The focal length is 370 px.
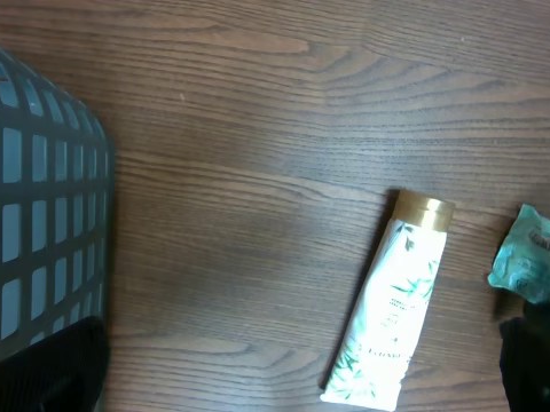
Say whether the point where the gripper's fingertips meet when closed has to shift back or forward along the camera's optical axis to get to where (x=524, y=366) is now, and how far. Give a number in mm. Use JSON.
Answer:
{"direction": "back", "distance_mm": 19}

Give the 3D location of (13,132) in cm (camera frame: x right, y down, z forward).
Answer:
(-12.0, -3.4, 17.8)

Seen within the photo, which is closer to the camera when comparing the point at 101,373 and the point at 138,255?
the point at 101,373

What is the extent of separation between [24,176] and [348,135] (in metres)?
0.245

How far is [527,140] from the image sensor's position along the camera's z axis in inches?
13.14

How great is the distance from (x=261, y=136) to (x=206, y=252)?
117mm

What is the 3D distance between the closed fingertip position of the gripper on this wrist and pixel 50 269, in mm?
184

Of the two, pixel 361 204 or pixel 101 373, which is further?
pixel 361 204

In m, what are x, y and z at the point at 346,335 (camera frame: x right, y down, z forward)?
(0.066, 0.120, 0.338)

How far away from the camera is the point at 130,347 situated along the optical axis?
353mm

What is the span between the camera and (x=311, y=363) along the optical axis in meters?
0.352

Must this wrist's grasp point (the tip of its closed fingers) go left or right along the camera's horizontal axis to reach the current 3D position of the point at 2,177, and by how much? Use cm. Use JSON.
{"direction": "left", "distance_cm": 12.6}

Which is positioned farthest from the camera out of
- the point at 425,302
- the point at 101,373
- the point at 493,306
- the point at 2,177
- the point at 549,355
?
the point at 493,306

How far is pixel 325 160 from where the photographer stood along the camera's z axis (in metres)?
0.338

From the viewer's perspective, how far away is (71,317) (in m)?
0.253

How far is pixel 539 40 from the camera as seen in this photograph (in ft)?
1.073

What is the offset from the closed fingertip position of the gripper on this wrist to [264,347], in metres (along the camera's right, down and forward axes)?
(-0.015, 0.099, 0.257)

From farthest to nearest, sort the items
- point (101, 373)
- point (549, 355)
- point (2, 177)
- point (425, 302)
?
1. point (425, 302)
2. point (2, 177)
3. point (101, 373)
4. point (549, 355)

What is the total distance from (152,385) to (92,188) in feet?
0.650

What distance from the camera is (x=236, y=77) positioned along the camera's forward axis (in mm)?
333

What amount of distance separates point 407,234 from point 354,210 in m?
0.055

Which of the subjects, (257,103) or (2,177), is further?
(257,103)

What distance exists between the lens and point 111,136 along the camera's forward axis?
338 mm

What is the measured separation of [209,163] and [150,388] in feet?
0.719

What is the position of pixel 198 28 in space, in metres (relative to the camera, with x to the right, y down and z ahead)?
(-0.066, -0.156, 0.331)

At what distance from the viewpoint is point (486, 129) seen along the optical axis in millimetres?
334

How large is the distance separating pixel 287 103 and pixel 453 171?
0.166m
